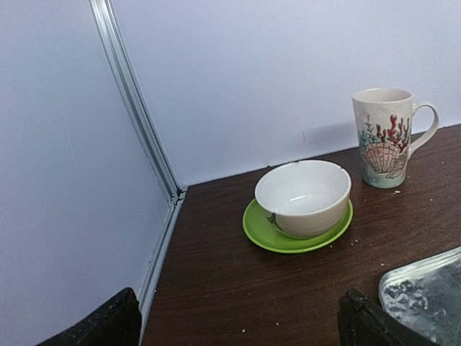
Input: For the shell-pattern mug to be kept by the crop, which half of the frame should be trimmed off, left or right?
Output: left
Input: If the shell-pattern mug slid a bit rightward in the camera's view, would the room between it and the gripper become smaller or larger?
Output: larger
